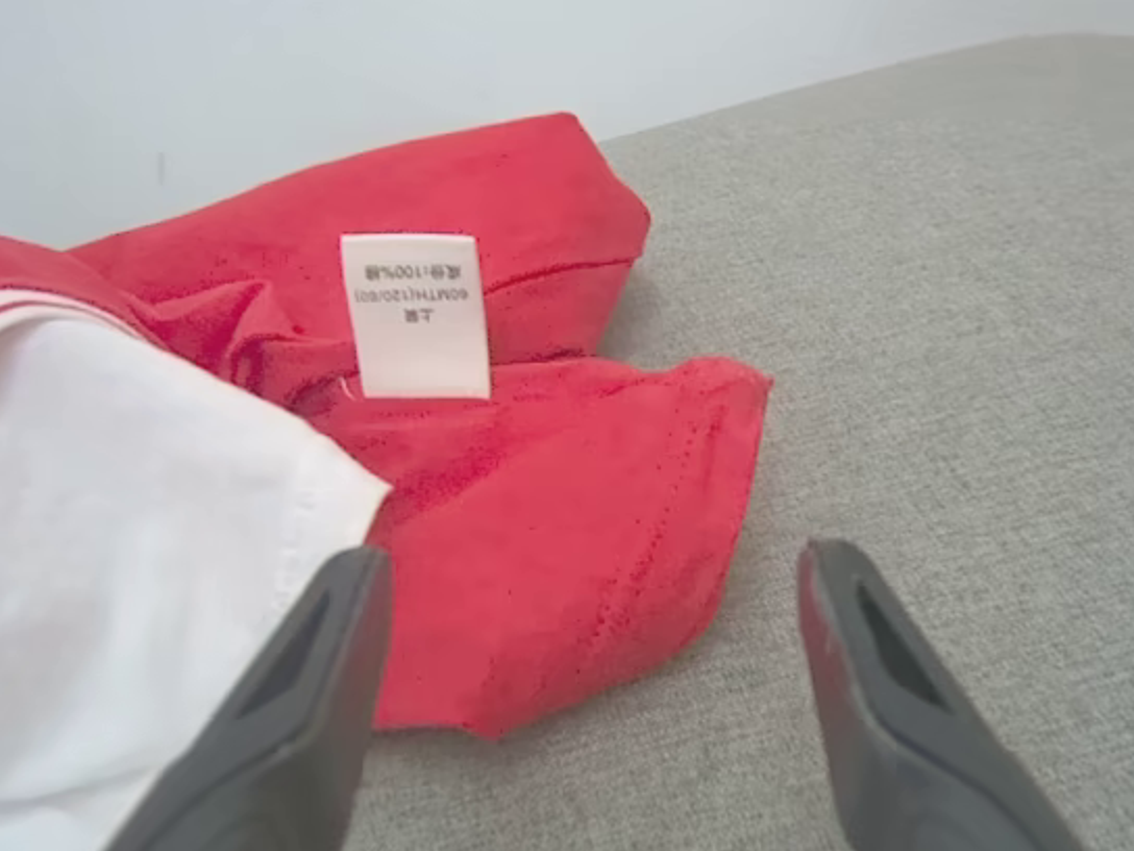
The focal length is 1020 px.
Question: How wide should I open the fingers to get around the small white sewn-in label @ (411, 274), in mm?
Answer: ~27 mm

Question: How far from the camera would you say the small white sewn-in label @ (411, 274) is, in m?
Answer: ~0.208 m

